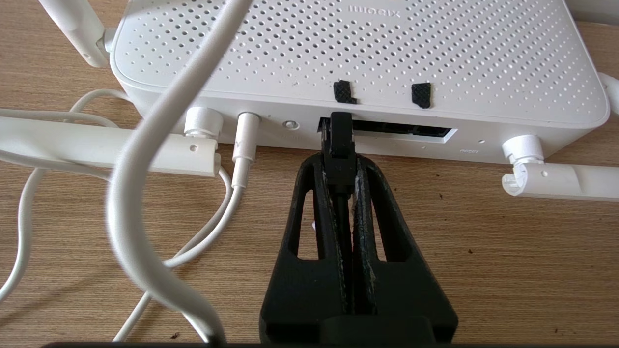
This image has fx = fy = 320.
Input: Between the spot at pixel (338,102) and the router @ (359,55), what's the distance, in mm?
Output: 23 mm.
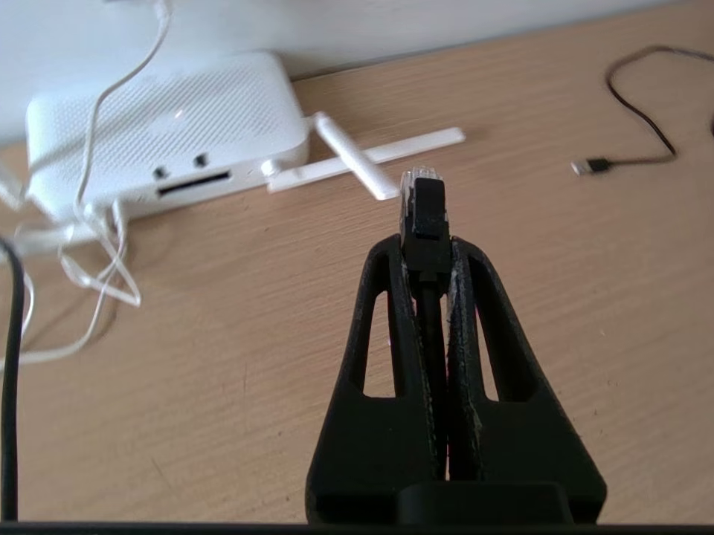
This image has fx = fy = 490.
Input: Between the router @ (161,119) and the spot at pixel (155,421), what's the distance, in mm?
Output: 225 mm.
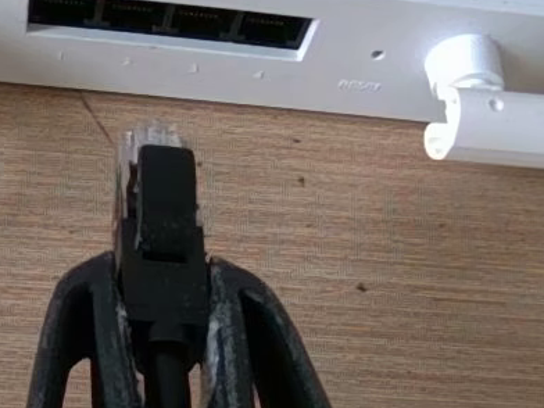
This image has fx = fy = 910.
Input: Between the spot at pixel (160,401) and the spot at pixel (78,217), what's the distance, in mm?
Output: 74 mm.
